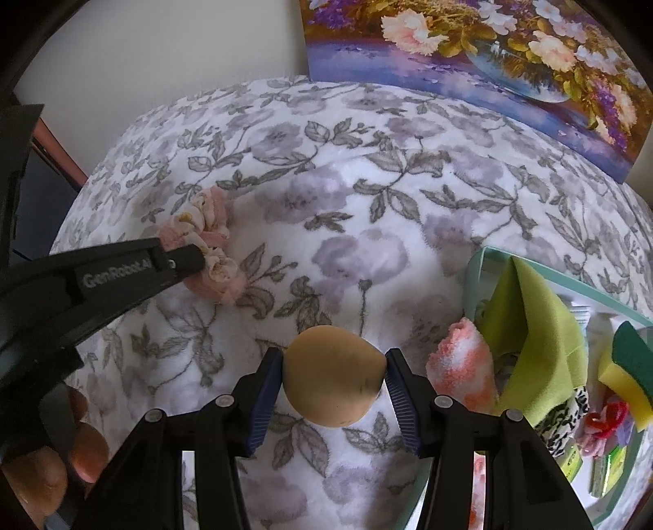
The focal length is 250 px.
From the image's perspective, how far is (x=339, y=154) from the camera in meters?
0.220

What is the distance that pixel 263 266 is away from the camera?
188 mm

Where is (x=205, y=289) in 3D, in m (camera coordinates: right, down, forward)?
(-0.082, 0.002, 0.151)

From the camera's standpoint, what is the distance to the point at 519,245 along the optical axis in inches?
6.64

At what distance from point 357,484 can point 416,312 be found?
0.125m

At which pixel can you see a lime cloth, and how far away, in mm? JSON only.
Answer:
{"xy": [530, 326], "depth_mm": 96}

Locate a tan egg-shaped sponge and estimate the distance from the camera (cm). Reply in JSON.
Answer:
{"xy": [332, 377], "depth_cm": 10.4}

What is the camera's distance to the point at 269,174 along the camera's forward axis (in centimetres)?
22.2

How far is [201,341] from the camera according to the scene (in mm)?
172

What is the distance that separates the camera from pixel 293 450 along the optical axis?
0.460 feet

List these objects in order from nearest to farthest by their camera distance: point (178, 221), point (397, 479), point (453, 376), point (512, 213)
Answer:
point (453, 376)
point (397, 479)
point (178, 221)
point (512, 213)

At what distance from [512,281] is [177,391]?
9.84 inches

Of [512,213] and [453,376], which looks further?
[512,213]

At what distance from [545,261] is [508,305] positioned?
0.098m

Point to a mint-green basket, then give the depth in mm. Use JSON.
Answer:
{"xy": [473, 265], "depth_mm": 149}

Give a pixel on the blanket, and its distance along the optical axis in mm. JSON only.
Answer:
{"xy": [367, 204], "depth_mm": 196}

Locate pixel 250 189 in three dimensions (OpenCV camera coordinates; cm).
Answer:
(-7.7, -9.3, 21.8)

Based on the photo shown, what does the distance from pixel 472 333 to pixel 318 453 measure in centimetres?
12.0

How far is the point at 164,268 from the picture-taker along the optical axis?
0.113 meters

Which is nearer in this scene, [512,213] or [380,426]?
[380,426]

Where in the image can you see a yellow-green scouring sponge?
[624,375]

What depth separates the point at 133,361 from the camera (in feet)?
0.565
